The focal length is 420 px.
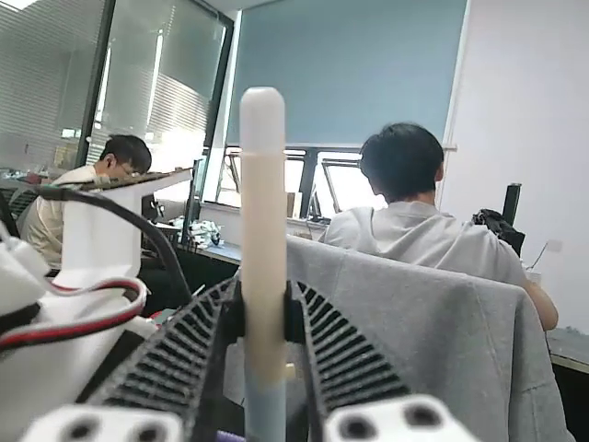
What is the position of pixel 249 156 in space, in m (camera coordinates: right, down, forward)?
(-0.011, -0.017, 0.119)

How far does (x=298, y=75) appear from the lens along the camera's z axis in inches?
112.54

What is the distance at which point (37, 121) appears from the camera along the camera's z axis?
259.7 centimetres

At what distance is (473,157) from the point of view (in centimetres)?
195.9

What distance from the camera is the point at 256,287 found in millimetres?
128

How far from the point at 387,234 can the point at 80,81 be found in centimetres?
262.9

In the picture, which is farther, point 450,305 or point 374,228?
point 374,228

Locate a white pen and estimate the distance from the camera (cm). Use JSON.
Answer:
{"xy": [262, 184], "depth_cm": 12.0}

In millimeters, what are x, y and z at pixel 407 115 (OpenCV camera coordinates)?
(646, -556, 2291)

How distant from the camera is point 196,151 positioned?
331.3 cm

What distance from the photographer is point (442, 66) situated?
2.20 m

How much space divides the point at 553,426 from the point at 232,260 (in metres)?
1.69

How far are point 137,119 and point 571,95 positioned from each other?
8.581 feet

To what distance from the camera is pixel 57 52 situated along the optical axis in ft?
8.67

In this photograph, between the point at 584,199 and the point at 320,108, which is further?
the point at 320,108

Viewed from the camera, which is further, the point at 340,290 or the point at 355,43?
the point at 355,43

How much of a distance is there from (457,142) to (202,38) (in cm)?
221.5

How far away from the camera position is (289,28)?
298.7 cm
